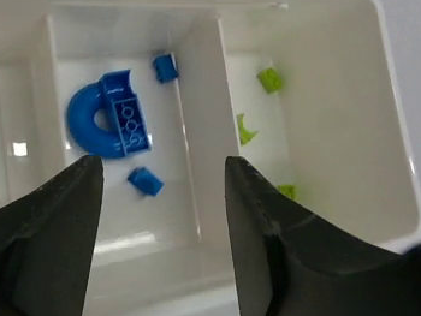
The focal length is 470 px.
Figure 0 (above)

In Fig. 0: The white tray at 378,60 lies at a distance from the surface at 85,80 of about 16.6 cm.
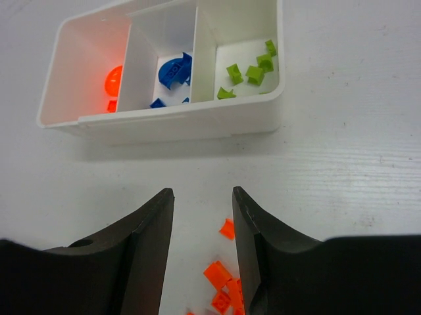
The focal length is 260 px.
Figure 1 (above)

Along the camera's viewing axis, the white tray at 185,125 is 25.4 cm out.
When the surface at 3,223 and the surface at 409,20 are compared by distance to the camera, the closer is the surface at 409,20.
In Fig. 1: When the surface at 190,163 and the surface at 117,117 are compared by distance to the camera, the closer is the surface at 117,117.
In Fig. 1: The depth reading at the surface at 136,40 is 31.1 cm.
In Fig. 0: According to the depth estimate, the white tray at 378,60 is 25.9 cm from the camera.
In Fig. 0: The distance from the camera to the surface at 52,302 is 9.6 cm.
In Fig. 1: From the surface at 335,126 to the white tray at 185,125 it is 15.1 cm.
